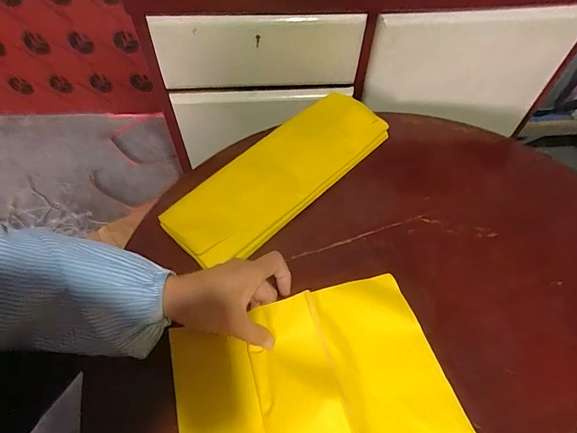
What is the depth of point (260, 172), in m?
0.52
